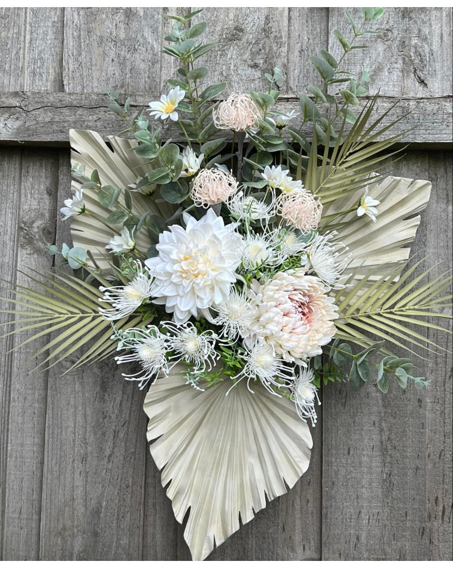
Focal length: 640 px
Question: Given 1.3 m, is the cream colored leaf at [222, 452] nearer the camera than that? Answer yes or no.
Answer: Yes

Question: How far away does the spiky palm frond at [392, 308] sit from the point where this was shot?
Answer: 0.955 m

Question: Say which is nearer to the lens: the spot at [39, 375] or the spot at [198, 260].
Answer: The spot at [198, 260]

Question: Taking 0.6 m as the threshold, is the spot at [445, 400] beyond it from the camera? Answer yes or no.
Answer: Yes

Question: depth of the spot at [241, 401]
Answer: 0.893 m

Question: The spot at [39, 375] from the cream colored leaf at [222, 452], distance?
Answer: 0.310 m

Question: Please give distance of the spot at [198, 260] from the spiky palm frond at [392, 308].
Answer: 0.326 m

